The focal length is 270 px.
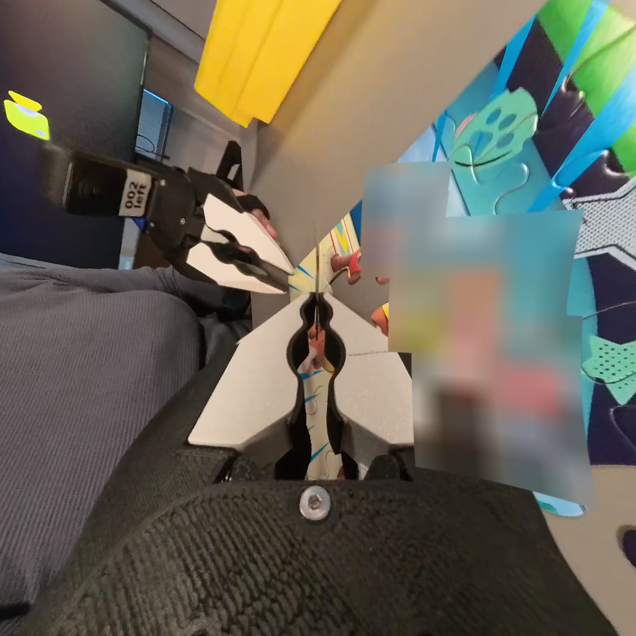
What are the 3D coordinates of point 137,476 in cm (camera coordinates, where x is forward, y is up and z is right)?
(5.8, -3.5, -3.9)

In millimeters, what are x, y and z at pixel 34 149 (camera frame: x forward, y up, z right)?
(1284, 809, -1362)

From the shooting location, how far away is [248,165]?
0.447 metres

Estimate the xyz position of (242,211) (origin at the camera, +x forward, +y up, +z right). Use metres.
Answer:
(0.219, 0.087, -0.062)

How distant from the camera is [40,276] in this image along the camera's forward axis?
0.346 m

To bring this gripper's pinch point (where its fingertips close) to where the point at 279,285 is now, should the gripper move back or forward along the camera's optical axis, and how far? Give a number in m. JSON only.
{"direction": "forward", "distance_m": 0.076}

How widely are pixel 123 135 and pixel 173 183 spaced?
1.547m

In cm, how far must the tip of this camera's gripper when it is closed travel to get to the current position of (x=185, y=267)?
16.2

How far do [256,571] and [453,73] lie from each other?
22.5 centimetres

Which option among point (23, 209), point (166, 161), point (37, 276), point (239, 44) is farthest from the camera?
point (166, 161)

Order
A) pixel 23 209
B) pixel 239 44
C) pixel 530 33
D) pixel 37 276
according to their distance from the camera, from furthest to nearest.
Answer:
pixel 23 209 → pixel 37 276 → pixel 239 44 → pixel 530 33

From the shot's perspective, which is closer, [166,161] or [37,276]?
[37,276]

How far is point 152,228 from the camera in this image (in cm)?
25.7

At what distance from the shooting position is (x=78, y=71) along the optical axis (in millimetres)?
1088

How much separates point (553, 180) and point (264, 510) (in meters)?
0.147

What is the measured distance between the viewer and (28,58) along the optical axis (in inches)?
40.80

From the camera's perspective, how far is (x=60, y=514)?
0.204 metres

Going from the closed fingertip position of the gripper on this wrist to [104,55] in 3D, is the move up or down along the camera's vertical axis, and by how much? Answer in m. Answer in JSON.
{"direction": "up", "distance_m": 1.035}

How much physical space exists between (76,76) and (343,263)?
1660 millimetres

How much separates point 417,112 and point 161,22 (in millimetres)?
2907

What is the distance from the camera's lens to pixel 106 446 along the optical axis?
0.759 feet

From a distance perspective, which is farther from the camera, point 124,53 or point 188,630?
point 124,53

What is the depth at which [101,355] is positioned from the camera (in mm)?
277

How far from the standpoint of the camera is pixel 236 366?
0.284 ft

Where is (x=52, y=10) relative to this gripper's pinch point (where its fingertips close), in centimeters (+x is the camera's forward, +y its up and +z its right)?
(79.7, 108.2, -94.6)

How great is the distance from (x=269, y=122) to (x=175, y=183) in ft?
0.755

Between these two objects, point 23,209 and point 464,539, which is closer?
point 464,539
